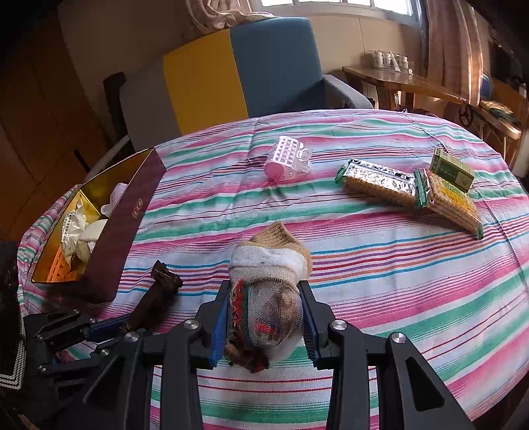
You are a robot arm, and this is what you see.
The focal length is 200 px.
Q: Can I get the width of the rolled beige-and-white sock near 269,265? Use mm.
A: 35 mm
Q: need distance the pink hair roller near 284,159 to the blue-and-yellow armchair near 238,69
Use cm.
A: 80.2 cm
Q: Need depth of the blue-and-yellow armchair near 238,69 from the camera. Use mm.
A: 693 mm
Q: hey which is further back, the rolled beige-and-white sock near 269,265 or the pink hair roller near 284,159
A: the pink hair roller
